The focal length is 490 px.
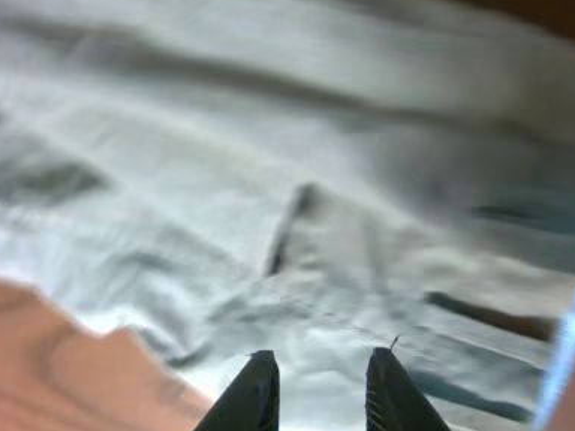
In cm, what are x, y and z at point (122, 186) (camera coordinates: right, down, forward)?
(-8.7, -1.6, 26.4)

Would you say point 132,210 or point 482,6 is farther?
point 132,210

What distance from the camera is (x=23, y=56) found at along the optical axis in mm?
278

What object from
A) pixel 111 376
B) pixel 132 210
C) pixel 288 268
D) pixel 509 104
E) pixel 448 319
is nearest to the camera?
pixel 509 104

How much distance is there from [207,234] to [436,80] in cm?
13.1

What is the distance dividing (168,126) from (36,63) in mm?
91

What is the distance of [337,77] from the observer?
212 mm

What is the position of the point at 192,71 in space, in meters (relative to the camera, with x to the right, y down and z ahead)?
(-0.046, -0.070, 0.238)

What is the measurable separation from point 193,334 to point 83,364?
0.092 m

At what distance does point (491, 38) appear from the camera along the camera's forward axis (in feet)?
0.612

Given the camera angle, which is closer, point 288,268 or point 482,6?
point 482,6

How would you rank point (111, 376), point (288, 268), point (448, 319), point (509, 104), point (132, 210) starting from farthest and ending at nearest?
point (111, 376)
point (132, 210)
point (288, 268)
point (448, 319)
point (509, 104)

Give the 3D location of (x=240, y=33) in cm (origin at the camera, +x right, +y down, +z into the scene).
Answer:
(-2.2, -8.5, 22.7)

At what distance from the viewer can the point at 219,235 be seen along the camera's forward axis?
24.5 cm

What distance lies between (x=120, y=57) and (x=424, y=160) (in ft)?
0.537

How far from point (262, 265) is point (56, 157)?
136mm

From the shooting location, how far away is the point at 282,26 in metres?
0.218

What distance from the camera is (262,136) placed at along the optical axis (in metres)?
0.225

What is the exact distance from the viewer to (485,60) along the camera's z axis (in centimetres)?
18.8

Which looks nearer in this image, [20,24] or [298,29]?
[298,29]

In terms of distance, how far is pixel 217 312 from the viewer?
25.2cm

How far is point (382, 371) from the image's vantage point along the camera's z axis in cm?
8.2

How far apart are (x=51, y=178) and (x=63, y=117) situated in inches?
1.40
